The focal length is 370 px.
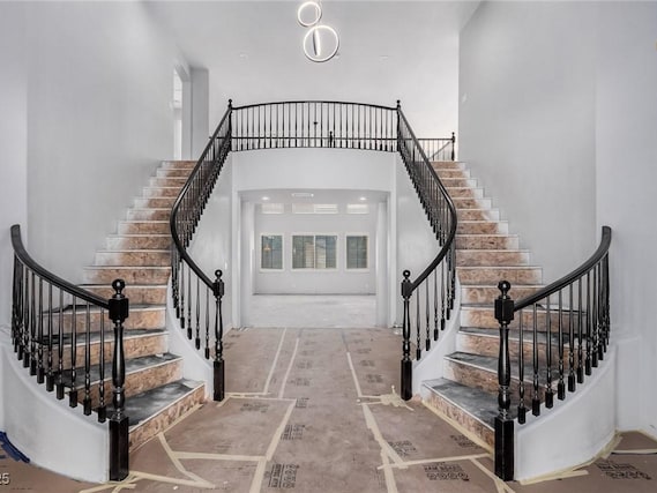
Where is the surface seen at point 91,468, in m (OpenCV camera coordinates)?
(-1.38, 1.29, 2.08)

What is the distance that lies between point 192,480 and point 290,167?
541 cm

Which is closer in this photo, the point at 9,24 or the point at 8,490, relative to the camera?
the point at 8,490

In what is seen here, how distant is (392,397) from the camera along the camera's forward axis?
3372 mm

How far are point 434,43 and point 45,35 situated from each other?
19.9ft

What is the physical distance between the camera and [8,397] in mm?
2332

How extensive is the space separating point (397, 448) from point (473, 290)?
1834mm

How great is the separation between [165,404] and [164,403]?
2 cm

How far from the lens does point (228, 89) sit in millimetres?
8765

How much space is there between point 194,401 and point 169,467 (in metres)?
0.80

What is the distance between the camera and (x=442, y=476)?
2.20 metres

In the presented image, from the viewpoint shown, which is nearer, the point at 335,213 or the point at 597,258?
the point at 597,258

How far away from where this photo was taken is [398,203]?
662 cm

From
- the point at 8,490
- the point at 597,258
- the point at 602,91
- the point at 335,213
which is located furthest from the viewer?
the point at 335,213

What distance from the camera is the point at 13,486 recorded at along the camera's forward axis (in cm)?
196

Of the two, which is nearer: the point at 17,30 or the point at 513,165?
the point at 17,30

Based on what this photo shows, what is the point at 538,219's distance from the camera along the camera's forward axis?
4.13 meters

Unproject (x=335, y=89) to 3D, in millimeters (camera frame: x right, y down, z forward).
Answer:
(150, -3783, 8818)

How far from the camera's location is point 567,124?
11.6ft

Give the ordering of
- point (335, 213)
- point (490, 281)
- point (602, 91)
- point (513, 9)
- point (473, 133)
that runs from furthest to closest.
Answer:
point (335, 213)
point (473, 133)
point (513, 9)
point (490, 281)
point (602, 91)

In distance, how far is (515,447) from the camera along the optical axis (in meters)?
2.20

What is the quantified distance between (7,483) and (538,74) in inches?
221

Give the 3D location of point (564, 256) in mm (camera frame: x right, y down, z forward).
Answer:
(2287, 101, 3660)
